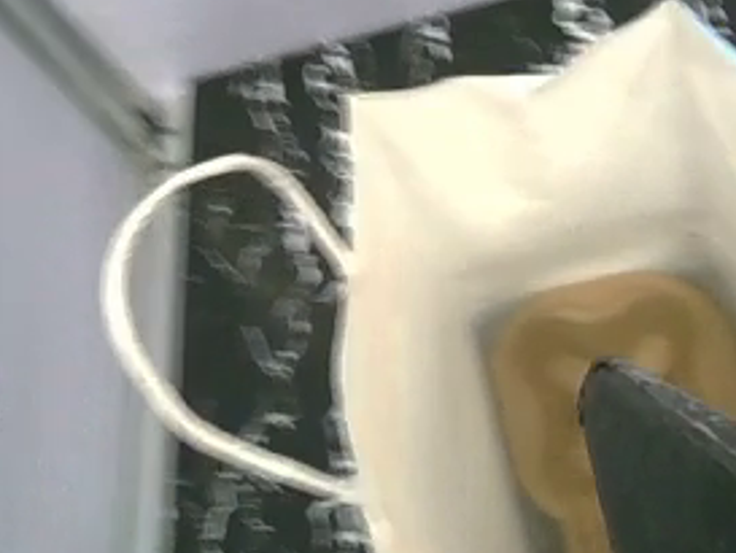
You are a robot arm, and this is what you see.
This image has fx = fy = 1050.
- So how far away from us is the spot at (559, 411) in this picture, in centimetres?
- 48.3 cm or so.
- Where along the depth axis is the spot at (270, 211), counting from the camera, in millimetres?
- 666 mm from the camera.
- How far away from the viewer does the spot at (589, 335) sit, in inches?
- About 19.0 in from the camera.
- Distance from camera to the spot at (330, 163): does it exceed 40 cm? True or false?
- true
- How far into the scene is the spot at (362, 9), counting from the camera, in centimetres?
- That's 68.5 cm.
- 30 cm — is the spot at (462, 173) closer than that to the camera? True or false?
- false
